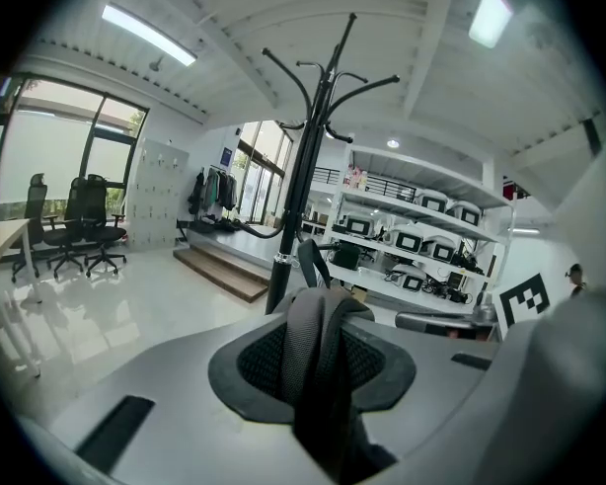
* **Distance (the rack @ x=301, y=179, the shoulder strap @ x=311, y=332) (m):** 0.3
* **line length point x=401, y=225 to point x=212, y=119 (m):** 3.8
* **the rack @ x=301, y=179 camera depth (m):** 0.3
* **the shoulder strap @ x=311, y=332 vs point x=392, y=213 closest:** shoulder strap @ x=311, y=332
